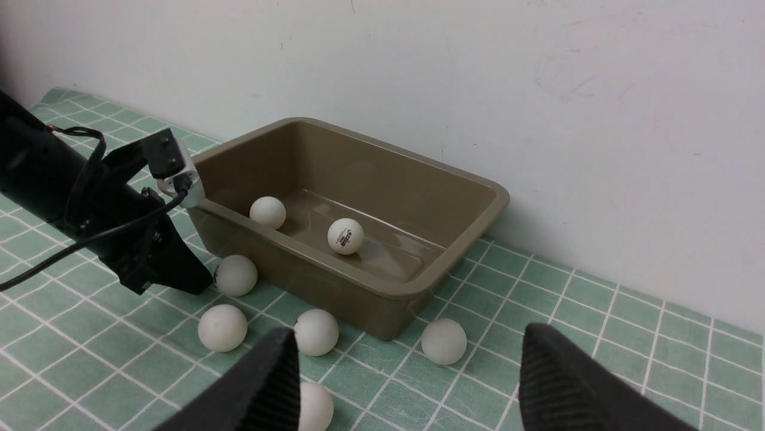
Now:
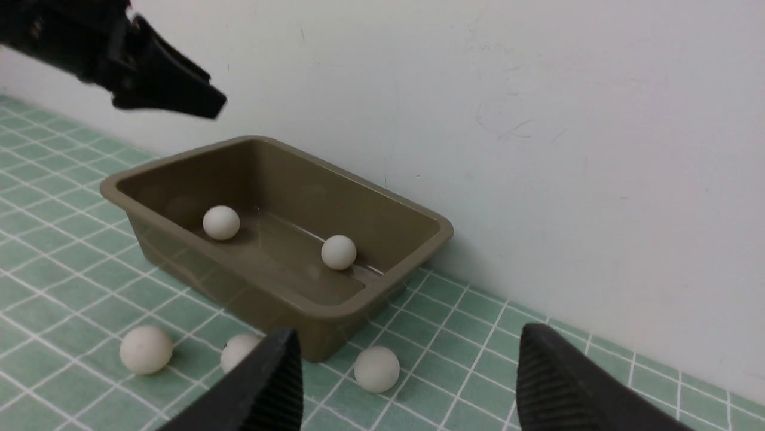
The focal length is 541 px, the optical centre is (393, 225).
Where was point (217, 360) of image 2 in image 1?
hidden
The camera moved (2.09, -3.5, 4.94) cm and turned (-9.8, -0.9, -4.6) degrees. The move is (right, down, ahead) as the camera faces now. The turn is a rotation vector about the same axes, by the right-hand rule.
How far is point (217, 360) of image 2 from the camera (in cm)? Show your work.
Same point in image 1: hidden, so can't triangulate
Depth by eye ≈ 41.0 cm
